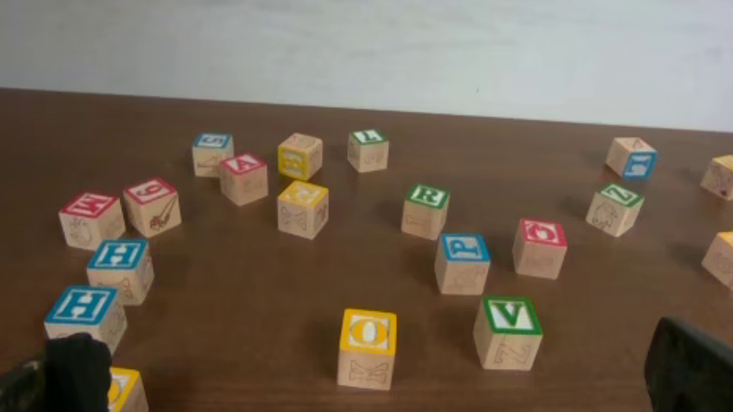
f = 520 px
Query: Which way must the cube located at (93, 224) move to reach the block located at (367, 355), left or right?
Result: right
Query: Is the gripper opening of 6 cm wide enough to fit around the block located at (367, 355)?
Result: Yes.
Query: which way does the cube located at (93, 224) move in the image to get to the block located at (367, 355), up or down?
Result: down
